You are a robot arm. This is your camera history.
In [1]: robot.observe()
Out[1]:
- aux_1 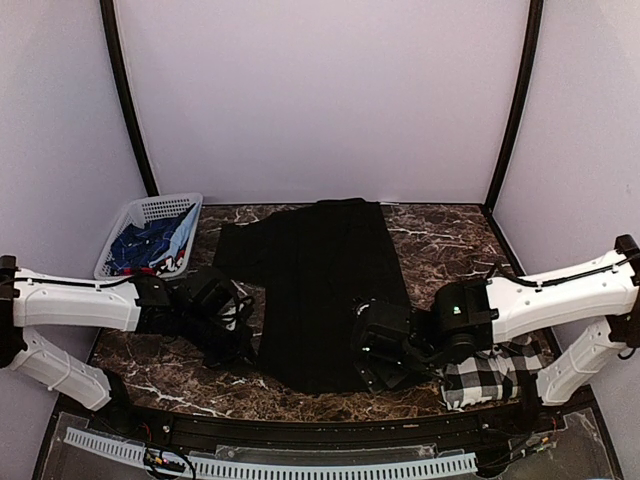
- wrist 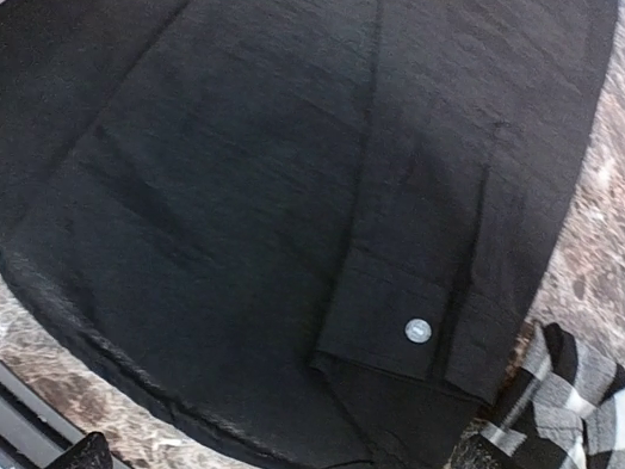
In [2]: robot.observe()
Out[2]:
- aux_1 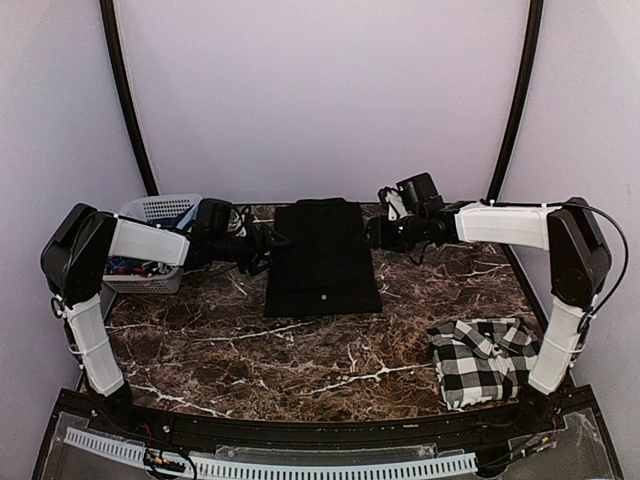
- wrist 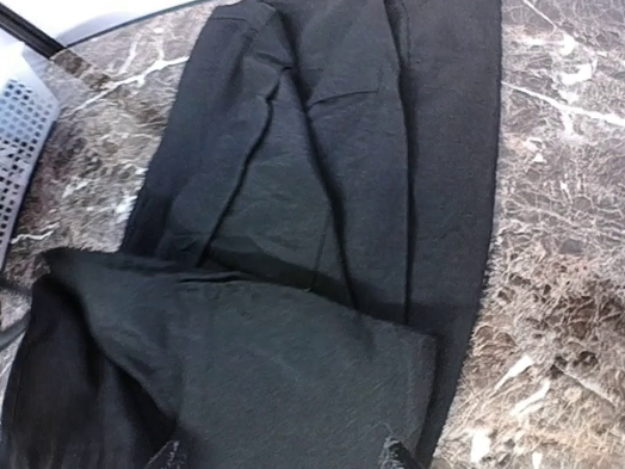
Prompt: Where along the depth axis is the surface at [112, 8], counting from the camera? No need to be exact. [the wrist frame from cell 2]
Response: 478 mm

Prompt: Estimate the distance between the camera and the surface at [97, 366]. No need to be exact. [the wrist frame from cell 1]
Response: 175 mm

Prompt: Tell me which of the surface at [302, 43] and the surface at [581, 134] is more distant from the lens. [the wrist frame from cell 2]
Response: The surface at [302, 43]

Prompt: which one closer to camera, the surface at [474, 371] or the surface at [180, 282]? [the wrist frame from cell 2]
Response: The surface at [474, 371]

